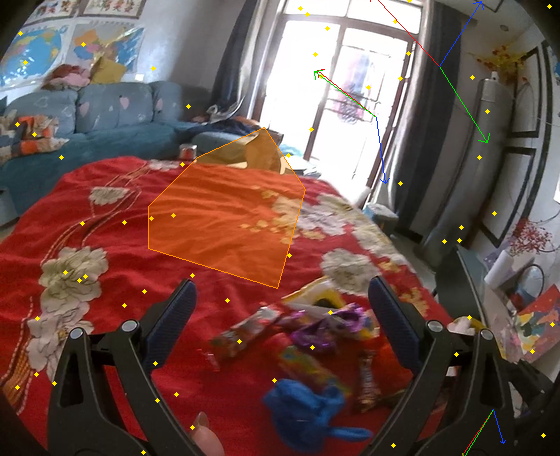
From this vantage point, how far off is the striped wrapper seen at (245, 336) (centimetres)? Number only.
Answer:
17.6
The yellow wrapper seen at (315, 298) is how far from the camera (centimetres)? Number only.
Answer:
24.3
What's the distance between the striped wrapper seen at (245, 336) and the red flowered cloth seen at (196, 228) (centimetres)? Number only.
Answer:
19.8
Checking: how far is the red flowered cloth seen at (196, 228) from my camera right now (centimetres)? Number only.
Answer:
31.9
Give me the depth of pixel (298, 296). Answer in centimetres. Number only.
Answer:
23.8
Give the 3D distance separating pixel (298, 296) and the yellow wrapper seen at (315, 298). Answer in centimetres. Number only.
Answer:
2.2
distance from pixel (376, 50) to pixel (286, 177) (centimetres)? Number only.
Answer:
222.6
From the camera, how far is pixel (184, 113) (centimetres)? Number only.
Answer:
226.8
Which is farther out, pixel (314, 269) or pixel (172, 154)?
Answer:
pixel (172, 154)
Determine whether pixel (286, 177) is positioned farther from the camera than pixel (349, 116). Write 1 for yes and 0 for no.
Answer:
0
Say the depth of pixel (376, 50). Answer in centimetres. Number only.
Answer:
160.6
